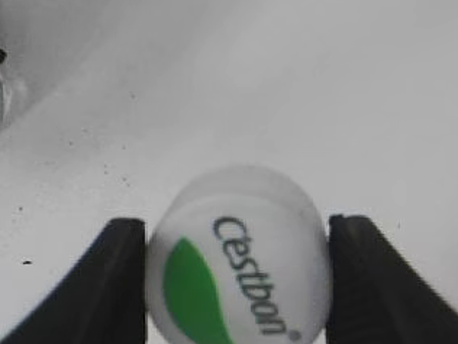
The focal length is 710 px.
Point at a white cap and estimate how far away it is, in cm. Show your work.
Location: (238, 261)
Opposite edges: (147, 270), (329, 270)
Size in pixels = 329 - 147 = 182 px
True size ≈ 2.9 cm
Depth = focal length * true size / size in pixels = 710 * 2.9 / 182 = 11.3 cm
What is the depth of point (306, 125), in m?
0.37
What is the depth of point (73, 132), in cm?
34.2
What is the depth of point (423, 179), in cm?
38.7
